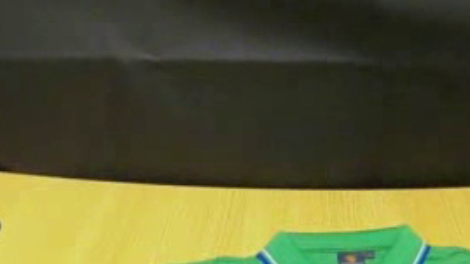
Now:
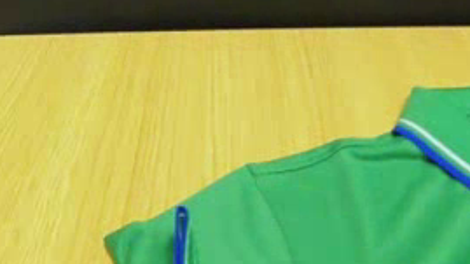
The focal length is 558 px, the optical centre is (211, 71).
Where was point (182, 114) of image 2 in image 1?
[145, 236]
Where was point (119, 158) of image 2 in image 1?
[105, 256]
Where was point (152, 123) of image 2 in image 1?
[127, 239]
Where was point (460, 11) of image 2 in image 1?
[345, 177]
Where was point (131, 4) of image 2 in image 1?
[131, 165]
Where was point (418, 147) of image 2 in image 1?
out of view
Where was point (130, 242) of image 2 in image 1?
out of view
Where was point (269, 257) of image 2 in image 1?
out of view
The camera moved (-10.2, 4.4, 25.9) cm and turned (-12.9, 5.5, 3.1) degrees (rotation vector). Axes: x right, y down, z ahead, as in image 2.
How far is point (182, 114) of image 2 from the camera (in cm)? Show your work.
Match in image 1: (145, 236)
Lens distortion: too large to triangulate
Depth: about 32.8 cm
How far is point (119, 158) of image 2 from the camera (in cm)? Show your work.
Match in image 1: (105, 256)
Lens distortion: too large to triangulate
Depth: about 29.2 cm
